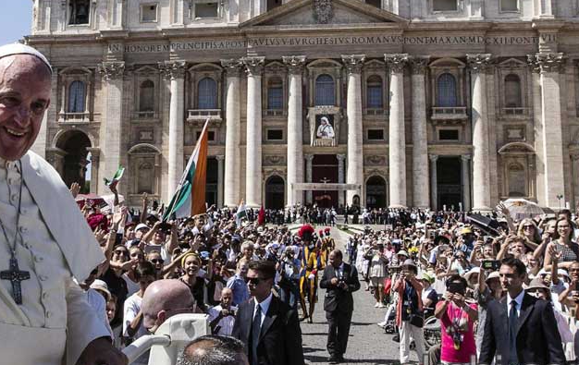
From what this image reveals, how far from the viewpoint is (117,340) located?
5.19 m

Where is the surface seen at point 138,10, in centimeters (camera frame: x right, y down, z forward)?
(-1123, -1278, 4281)

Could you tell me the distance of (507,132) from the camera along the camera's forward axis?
1626 inches

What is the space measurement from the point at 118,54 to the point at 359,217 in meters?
20.9

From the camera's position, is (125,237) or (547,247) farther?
(125,237)

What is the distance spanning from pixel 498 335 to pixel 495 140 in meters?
37.1

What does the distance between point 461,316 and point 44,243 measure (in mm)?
6258

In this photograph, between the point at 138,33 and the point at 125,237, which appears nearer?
the point at 125,237

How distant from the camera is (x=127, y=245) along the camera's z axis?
32.0ft

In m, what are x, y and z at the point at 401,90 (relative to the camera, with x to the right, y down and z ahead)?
(7.55, -6.28, 40.64)

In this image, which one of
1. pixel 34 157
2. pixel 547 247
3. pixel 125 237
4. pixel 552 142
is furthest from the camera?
pixel 552 142

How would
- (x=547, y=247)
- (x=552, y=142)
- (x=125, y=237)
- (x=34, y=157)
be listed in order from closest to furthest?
(x=34, y=157) < (x=547, y=247) < (x=125, y=237) < (x=552, y=142)

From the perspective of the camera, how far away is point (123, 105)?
41.6 meters

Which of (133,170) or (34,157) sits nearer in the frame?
(34,157)

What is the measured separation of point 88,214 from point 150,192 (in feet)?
93.4

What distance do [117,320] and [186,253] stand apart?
1.76 meters

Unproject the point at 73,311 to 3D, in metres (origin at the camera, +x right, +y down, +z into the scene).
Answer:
(-0.85, 0.51, 2.25)

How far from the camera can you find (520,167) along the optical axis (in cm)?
4100

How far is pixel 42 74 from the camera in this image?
2.06 m

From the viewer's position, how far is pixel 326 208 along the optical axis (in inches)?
1549

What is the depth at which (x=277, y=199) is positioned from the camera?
4181cm

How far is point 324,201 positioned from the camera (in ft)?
134

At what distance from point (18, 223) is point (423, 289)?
8637 mm
